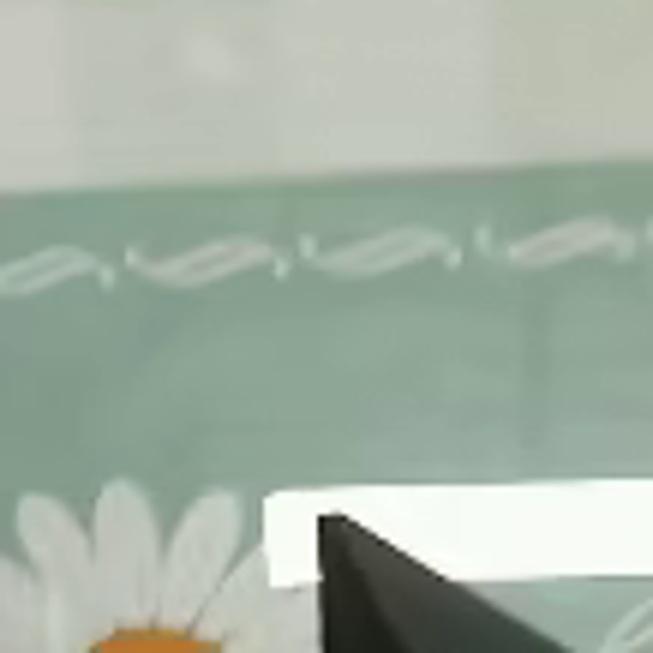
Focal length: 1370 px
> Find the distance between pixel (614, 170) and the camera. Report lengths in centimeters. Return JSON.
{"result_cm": 30.9}
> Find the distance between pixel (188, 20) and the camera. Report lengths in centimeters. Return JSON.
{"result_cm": 27.5}
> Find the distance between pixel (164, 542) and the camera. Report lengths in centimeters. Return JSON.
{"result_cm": 33.0}
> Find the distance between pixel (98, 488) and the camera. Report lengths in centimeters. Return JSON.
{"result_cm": 32.0}
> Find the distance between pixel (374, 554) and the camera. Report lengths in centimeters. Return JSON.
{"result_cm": 17.9}
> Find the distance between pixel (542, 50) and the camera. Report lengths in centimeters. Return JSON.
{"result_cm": 29.4}
